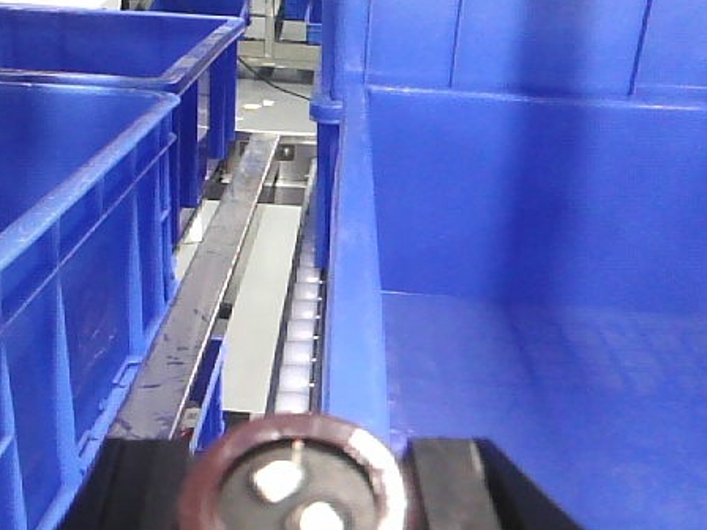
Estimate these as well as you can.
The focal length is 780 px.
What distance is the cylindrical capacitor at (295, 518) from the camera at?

3.5 inches from the camera.

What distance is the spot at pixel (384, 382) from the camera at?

8.7 inches from the camera.

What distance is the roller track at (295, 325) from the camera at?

22.5 inches from the camera.

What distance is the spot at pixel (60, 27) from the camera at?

40.9 inches from the camera.

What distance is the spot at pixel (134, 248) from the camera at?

19.2 inches from the camera.

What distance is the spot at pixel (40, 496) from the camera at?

14.1 inches from the camera.

